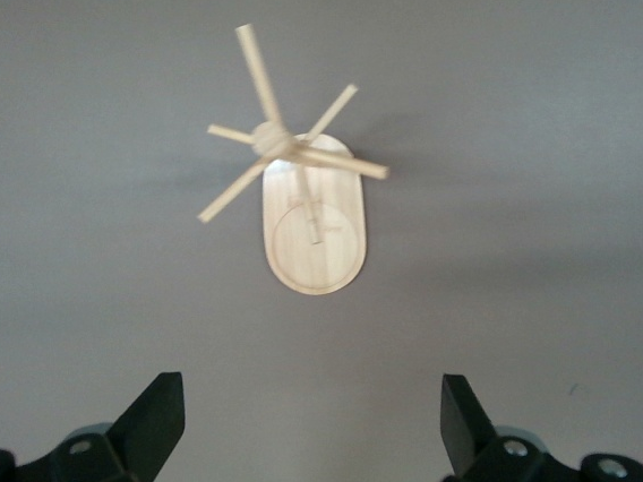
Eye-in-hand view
Which is further into the scene, the spot at pixel <246, 175> or the spot at pixel <479, 376>? Answer in a sentence.

My answer is the spot at pixel <479, 376>.

is the rack located at <311, 213> closer than 10 inches to the camera
Yes or no?

No.

Find the real distance, not the image one, between the spot at pixel <191, 254> and the rack located at <311, 213>. Tell me briefly.

roughly 7.1 inches

Which is at less depth: the spot at pixel <191, 254> or the spot at pixel <114, 458>? Answer in a sentence.

That's the spot at pixel <114, 458>.

The spot at pixel <533, 368> is how far from the camera? Tell me briefly.

Approximately 24.1 inches.

Check whether the distance from the camera to the spot at pixel <592, 86> exceeds 50 inches. Yes or no?

No.

camera to the spot at pixel <341, 24> distance pls
Answer in a sentence.

That's 22.2 inches.

